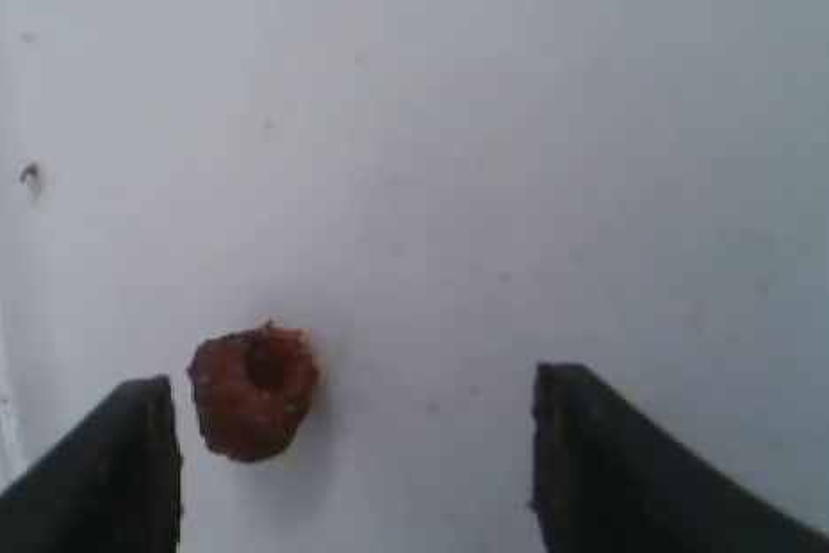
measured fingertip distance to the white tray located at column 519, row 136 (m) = 0.06
